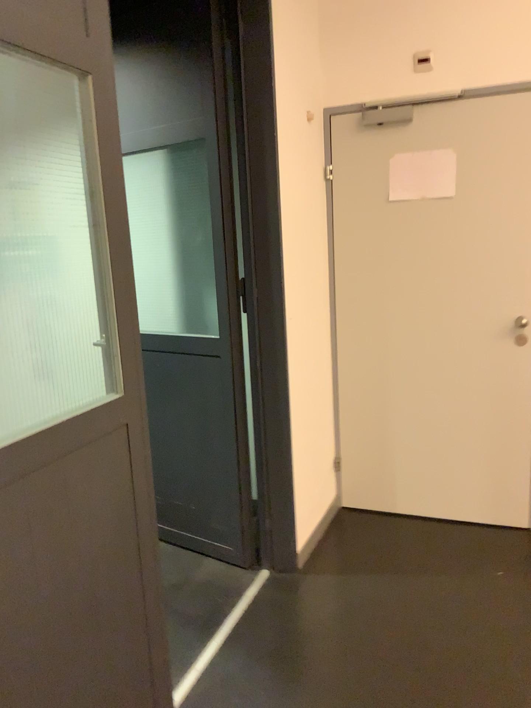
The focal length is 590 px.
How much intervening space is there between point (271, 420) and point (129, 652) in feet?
3.53

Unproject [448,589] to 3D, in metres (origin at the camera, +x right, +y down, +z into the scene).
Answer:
(0.73, 0.96, 2.39)

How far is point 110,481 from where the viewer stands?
156cm

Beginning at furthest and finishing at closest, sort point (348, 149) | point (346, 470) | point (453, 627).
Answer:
point (346, 470) > point (348, 149) > point (453, 627)

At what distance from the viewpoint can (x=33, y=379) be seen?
4.27 ft

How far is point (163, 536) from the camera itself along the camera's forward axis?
9.26ft

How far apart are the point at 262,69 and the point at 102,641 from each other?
2010mm

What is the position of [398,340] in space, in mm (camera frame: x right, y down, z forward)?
(651, -58, 2924)

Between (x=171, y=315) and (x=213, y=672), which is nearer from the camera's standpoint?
(x=213, y=672)

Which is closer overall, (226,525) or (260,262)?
(260,262)

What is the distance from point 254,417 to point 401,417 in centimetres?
88

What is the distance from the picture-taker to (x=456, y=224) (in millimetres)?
2721

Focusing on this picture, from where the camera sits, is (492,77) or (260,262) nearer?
(260,262)

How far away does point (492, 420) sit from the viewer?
2.82m

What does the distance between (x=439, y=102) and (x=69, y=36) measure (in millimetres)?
1815

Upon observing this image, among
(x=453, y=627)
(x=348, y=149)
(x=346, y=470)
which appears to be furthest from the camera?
(x=346, y=470)

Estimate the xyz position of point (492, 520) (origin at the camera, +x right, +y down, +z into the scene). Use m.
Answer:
(1.12, 0.83, 2.92)

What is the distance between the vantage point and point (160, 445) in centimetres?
280

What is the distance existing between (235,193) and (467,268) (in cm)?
115

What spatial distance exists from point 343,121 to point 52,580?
234 centimetres

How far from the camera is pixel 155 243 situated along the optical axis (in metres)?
2.65

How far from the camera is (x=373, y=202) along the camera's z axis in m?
2.84

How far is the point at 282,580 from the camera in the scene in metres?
2.51
